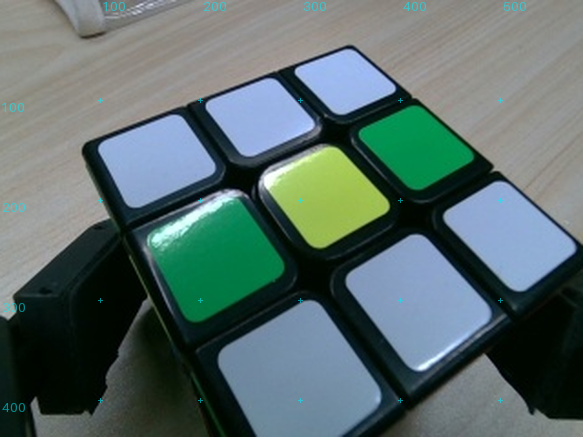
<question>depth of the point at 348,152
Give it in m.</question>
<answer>0.072 m</answer>
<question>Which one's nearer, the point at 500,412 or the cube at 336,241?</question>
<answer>the cube at 336,241</answer>
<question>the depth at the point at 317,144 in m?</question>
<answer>0.074 m</answer>
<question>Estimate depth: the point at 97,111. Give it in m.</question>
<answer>0.136 m</answer>
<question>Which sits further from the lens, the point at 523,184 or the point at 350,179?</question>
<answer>the point at 523,184</answer>
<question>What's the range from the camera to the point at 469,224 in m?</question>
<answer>0.067 m</answer>
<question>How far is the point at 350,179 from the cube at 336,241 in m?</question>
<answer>0.012 m</answer>
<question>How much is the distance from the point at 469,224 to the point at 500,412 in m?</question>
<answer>0.063 m</answer>
